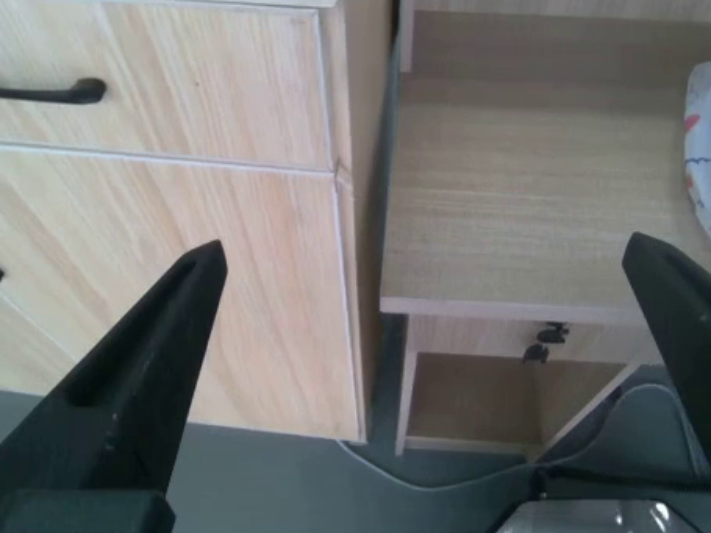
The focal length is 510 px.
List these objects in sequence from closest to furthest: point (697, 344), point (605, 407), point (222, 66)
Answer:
point (697, 344)
point (222, 66)
point (605, 407)

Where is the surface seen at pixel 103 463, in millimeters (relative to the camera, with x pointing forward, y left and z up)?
(75, 36, -29)

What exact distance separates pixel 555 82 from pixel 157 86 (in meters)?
0.477

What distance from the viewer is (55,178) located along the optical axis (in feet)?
1.466

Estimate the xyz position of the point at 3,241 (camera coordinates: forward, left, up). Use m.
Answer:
(0.546, 0.364, 0.026)

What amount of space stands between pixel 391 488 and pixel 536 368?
376 millimetres

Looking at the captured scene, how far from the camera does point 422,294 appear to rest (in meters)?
0.454

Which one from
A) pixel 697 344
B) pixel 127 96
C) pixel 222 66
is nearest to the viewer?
pixel 697 344

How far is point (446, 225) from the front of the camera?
49.8 cm

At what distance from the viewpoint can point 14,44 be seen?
0.339 m

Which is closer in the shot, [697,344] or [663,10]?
[697,344]

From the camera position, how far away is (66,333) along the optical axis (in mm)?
734

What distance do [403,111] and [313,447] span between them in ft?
2.453

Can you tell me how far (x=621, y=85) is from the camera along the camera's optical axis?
620 millimetres

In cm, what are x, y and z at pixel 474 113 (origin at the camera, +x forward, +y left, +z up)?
(59.2, -13.7, 17.6)

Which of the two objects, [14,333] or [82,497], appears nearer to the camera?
[82,497]

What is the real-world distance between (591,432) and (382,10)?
3.128 ft

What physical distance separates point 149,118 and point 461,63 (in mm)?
417

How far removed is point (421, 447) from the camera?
3.425ft

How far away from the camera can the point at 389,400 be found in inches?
44.06

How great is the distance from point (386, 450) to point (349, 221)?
743mm

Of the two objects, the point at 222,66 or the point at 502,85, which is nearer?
the point at 222,66

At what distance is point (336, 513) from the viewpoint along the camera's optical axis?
39.39 inches
